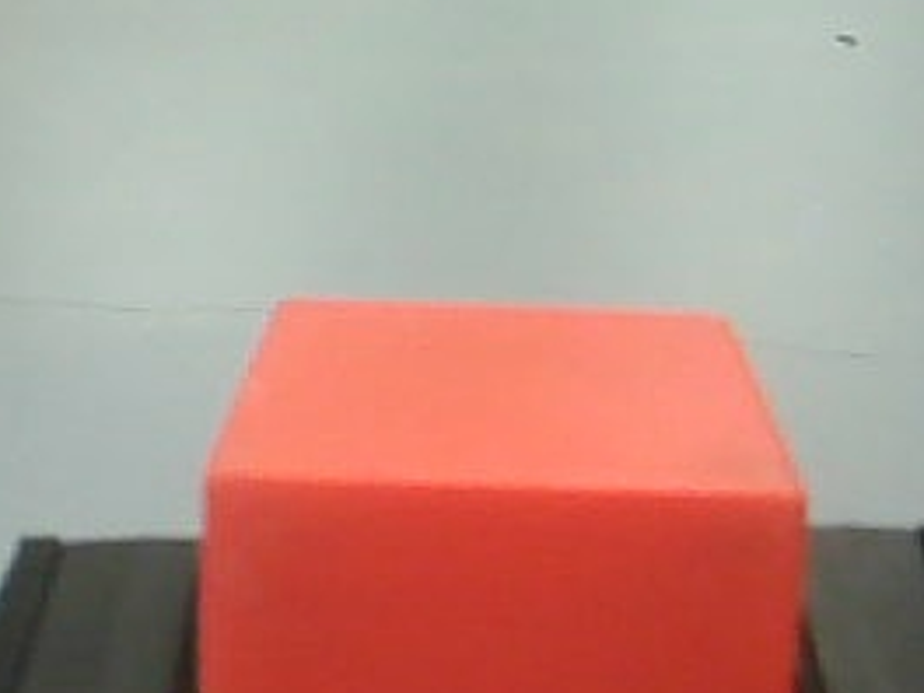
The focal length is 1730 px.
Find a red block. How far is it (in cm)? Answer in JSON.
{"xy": [505, 568], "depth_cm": 9.9}
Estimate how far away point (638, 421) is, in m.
0.102
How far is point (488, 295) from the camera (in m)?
1.893
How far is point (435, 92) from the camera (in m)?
2.294
